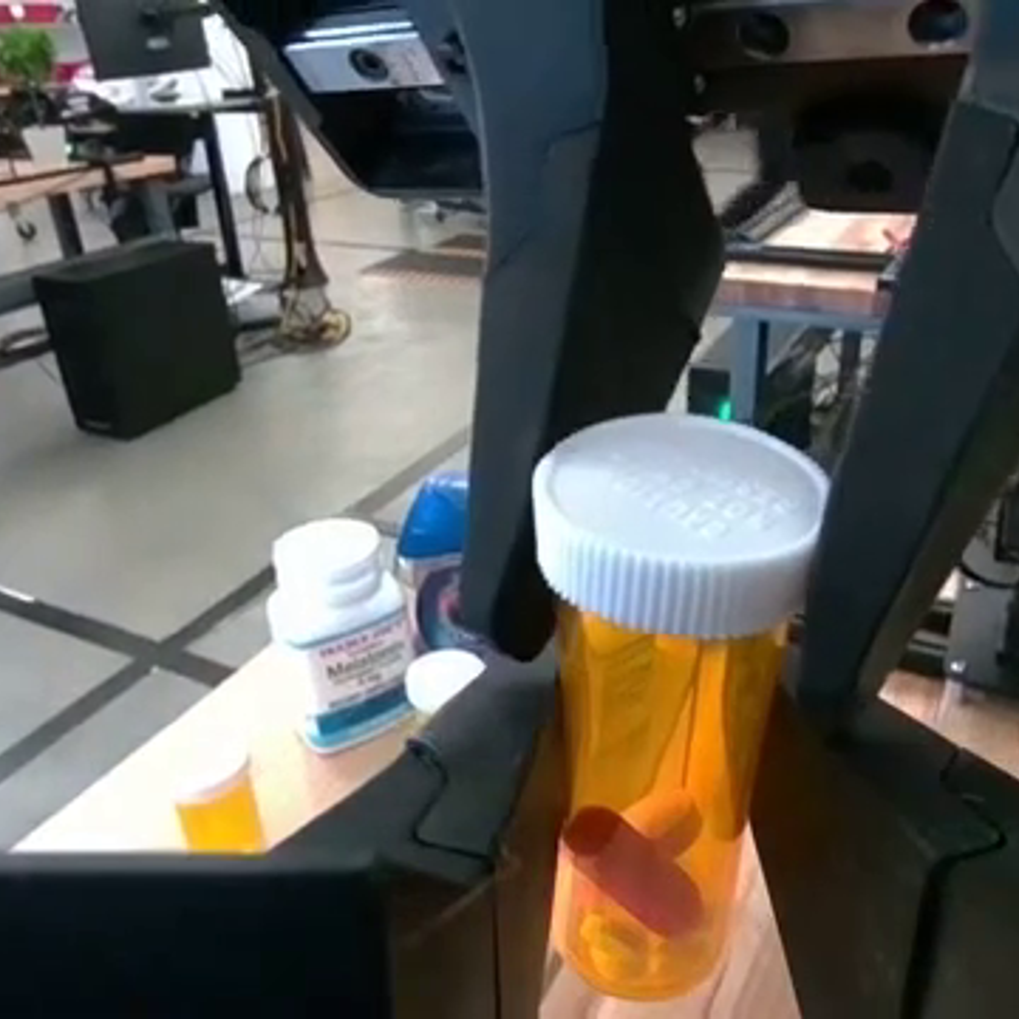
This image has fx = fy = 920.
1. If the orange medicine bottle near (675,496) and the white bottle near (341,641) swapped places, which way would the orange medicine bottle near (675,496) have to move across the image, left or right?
Left
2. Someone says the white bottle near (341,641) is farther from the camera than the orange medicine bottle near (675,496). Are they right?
Yes
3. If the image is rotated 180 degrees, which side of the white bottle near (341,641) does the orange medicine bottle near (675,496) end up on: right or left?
Left
